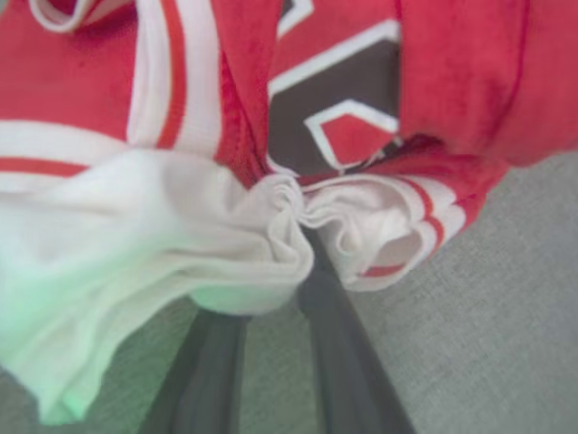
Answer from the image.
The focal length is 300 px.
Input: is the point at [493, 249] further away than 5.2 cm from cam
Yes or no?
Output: yes
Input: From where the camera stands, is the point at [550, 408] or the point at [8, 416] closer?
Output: the point at [8, 416]
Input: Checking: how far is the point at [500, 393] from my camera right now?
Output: 11.1 cm
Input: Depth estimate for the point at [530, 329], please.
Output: 11.3 cm
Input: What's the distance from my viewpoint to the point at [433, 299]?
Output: 10.7 cm
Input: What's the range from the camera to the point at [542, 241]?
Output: 11.3 cm
